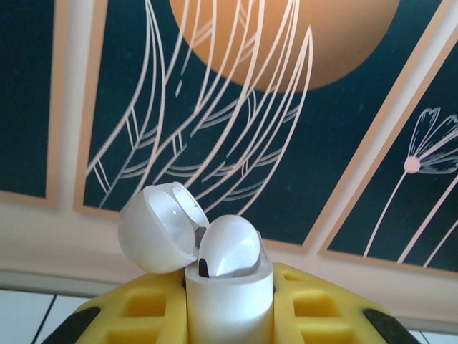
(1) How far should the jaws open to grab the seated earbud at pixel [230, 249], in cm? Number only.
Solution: 1.5
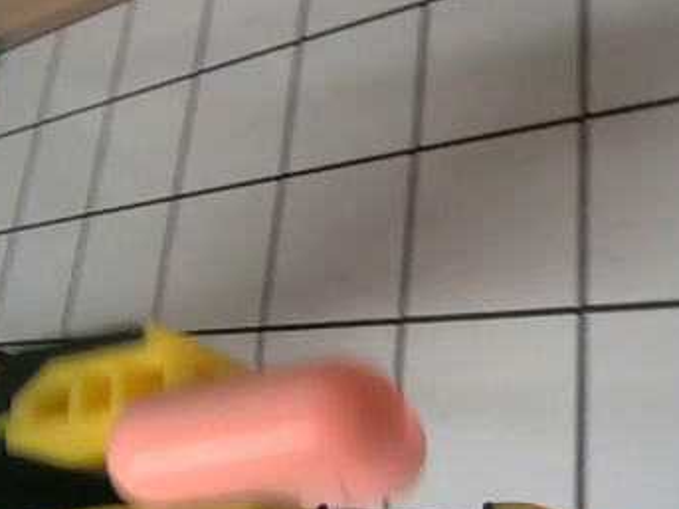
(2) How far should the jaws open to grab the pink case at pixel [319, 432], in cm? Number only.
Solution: 2.3
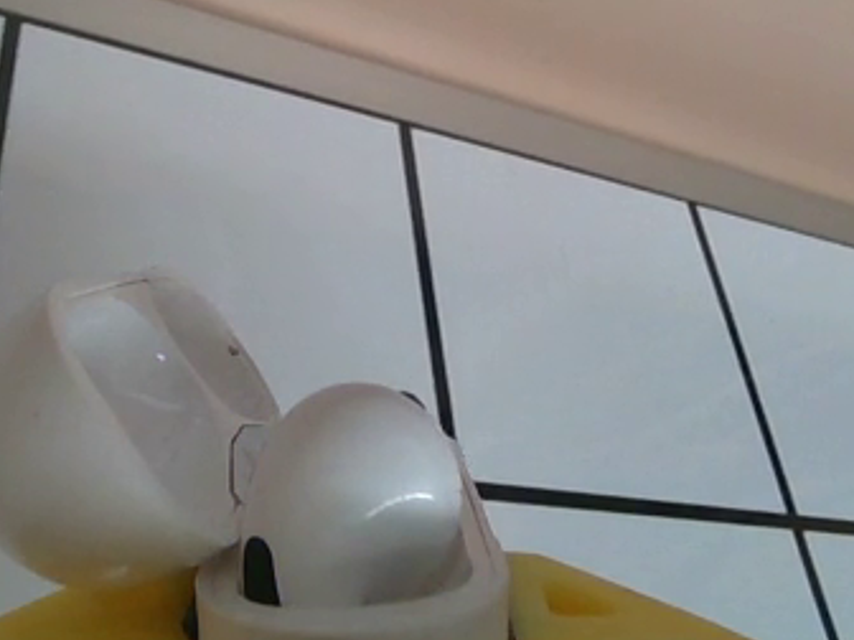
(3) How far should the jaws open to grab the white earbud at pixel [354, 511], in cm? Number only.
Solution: 1.5
